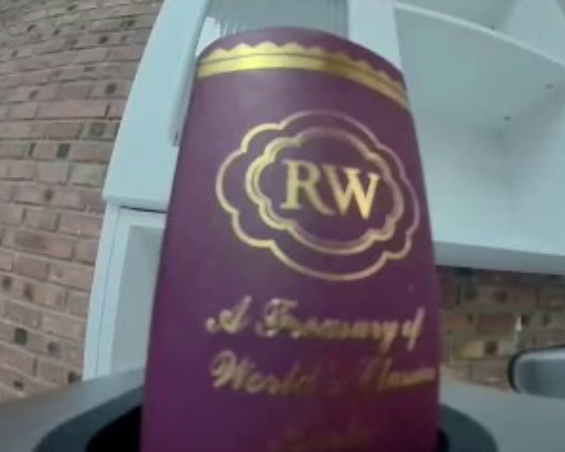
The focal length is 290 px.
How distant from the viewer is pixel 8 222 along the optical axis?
55.4 cm

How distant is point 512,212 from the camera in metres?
0.533

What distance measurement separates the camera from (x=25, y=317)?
518 millimetres

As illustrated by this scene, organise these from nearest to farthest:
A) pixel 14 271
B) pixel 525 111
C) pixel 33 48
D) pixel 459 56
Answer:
pixel 459 56 → pixel 525 111 → pixel 14 271 → pixel 33 48

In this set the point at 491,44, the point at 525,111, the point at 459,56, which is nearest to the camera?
the point at 491,44

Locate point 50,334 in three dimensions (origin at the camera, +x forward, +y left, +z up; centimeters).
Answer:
(51.6, 51.7, -24.8)

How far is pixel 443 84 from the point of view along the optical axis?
1.524 feet

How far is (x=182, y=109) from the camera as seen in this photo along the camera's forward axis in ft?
0.914

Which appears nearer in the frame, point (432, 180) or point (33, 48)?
point (432, 180)

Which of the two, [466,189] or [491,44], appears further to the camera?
[466,189]

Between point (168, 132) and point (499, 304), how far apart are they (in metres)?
0.740

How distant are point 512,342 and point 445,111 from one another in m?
0.553

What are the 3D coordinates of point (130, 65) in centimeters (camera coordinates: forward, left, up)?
(63.9, 39.3, 42.1)

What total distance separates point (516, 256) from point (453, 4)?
62.9 cm

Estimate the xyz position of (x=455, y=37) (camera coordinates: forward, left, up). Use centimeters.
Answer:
(35.5, -26.4, 28.4)

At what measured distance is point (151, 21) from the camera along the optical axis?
669mm

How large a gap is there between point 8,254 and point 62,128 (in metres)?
0.347

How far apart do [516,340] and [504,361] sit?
5.8 centimetres

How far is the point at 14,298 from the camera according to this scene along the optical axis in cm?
52.3

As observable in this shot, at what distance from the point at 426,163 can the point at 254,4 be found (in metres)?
0.429

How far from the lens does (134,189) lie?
10.06 inches

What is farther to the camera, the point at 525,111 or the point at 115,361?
the point at 525,111

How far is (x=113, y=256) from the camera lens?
25.9cm
